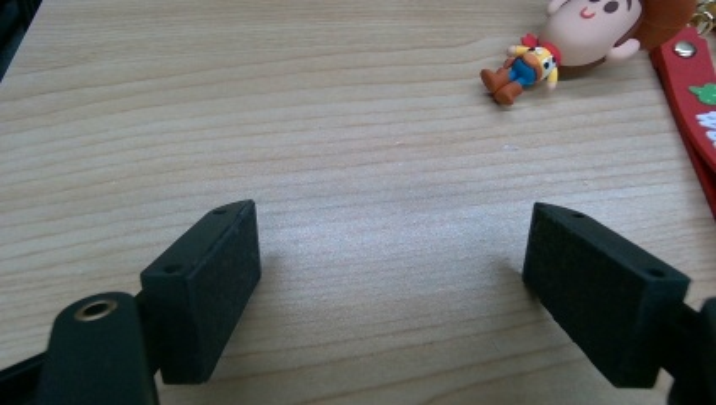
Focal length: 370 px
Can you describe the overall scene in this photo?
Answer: Two black gripper jaws are open above a light wood-grain surface. Near the top right are a small cartoon-like figure and part of a larger one with a smiling face, with a red strap at the right edge.
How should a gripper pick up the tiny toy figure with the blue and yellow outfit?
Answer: Gently, around its body
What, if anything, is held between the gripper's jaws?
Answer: Nothing; the jaws are open and empty.
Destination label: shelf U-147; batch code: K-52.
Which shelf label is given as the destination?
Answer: U-147
Could you work out the distance between the spot at pixel [605, 338] and the spot seen at [539, 51]?
Answer: Around 10.1 centimeters.
please estimate depth for the spot seen at [539, 51]
Answer: Around 12.8 centimeters.
